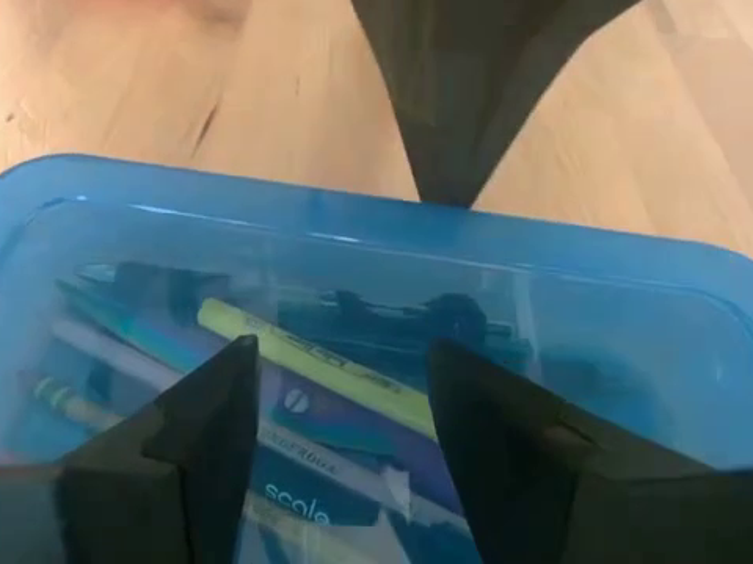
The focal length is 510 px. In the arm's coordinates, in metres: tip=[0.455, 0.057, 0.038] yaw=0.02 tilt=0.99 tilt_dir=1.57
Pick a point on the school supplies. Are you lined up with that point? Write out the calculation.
School supplies: pixel (303, 368)
Where the gripper would land if lowered vertically: (337, 429)
Offset right in the picture ≈ -0.010 m
Offset up in the picture ≈ 0.017 m
Picture right, in the arm's axes = (cos(yaw), sin(yaw)) = (cos(0.02), sin(0.02)) = (1.000, 0.020)
Picture up, in the arm's axes = (-sin(yaw), cos(yaw)) = (-0.020, 1.000)
Move = offset right × picture right + offset up × picture up = -0.010 × (1.000, 0.020) + 0.017 × (-0.020, 1.000) = (-0.010, 0.017) m
Target = tip + move = (0.455, 0.057) + (-0.010, 0.017) = (0.445, 0.074) m
Length of the move = √((-0.010)² + 0.017²) = 0.01972 m
Lined up (within 0.02 m)? 0.01972 < 0.02, so yes
